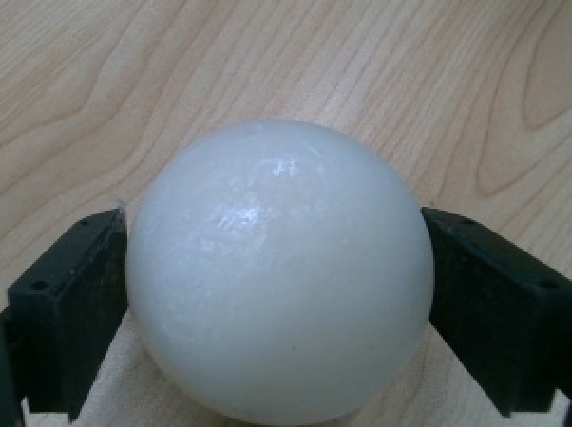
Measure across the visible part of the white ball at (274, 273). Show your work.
Real size ≈ 5.7 cm
Edge pixels: (128, 273), (432, 273)
Size in pixels = 432 - 128 = 304 px
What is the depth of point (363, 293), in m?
0.069
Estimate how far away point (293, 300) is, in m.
0.067
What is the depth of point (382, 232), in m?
0.072
